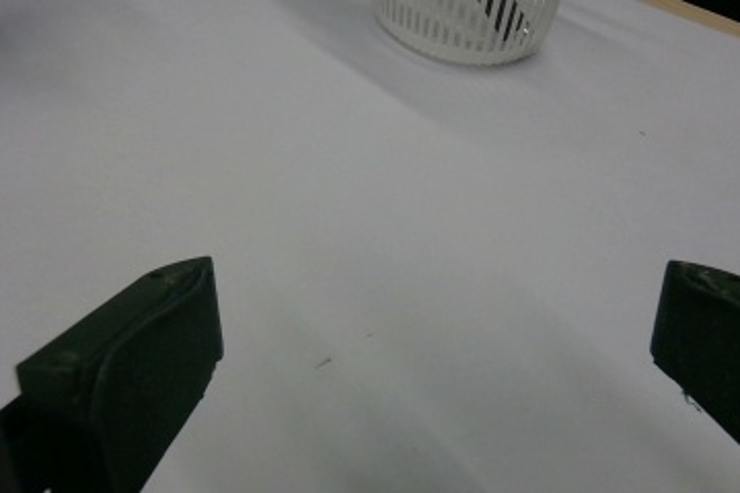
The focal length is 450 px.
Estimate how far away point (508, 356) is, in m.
0.162
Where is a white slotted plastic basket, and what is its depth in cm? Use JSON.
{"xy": [467, 31], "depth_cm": 26.1}
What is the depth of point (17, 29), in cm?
28.4
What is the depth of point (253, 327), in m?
0.164
